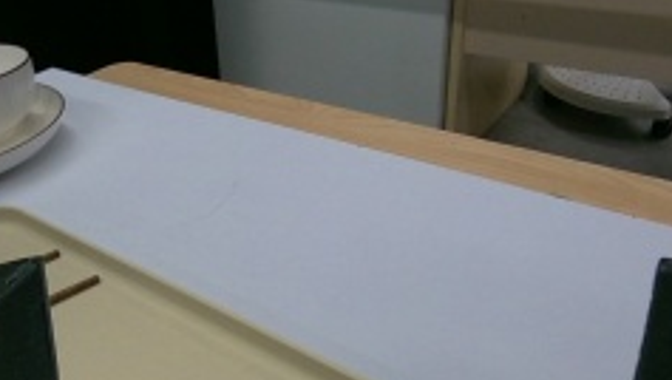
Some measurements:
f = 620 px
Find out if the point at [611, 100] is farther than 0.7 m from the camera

yes

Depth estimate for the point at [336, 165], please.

0.46 m

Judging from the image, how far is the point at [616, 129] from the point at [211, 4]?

1.16 m

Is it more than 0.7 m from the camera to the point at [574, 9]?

yes

